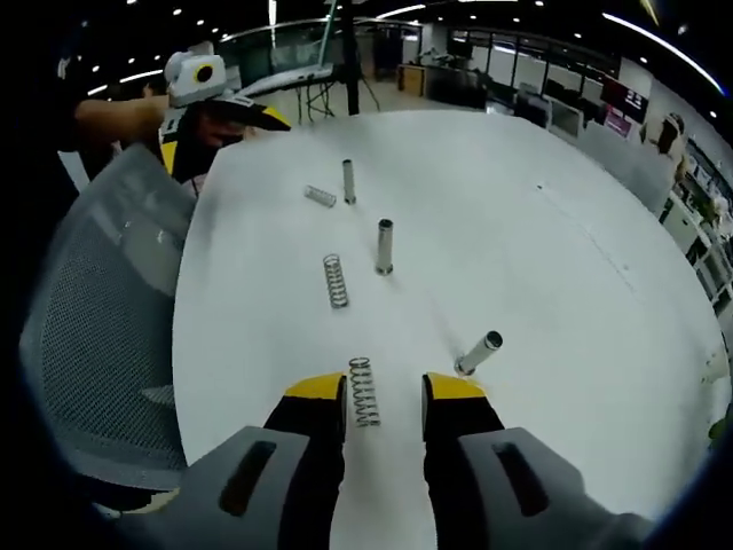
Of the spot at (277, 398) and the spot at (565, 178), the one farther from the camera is the spot at (565, 178).
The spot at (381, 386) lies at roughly 0.16 meters from the camera.
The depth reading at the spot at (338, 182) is 0.34 meters.
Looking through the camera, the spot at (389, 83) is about 4.30 meters away.
